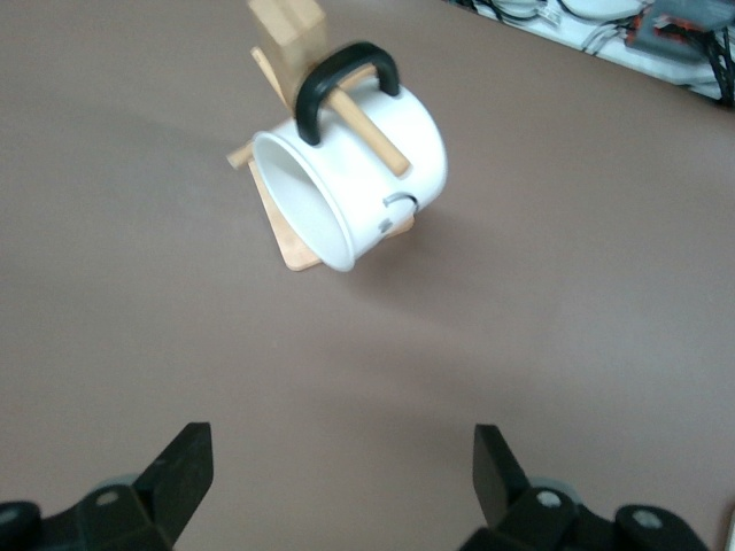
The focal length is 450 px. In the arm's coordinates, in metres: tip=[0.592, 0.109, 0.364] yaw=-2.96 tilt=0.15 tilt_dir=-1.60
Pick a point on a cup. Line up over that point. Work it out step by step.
Cup: pixel (368, 173)
Going straight down, the gripper lands at: (354, 350)
Error right in the picture ≈ 0.014 m
Error up in the picture ≈ 0.124 m
Picture right, in the arm's axes = (cos(yaw), sin(yaw)) = (cos(-2.96), sin(-2.96)) = (-0.984, -0.181)
Picture up, in the arm's axes = (-sin(yaw), cos(yaw)) = (0.181, -0.984)
Move = error right · picture right + error up · picture up = 0.014 · (-0.984, -0.181) + 0.124 · (0.181, -0.984) = (0.009, -0.125) m
Goal = tip + move = (0.592, 0.109) + (0.009, -0.125) = (0.601, -0.016) m
Length of the move = √(0.009² + (-0.125)²) = 0.125 m
Already lined up (within 0.02 m)? 0.125 ≥ 0.02, so no
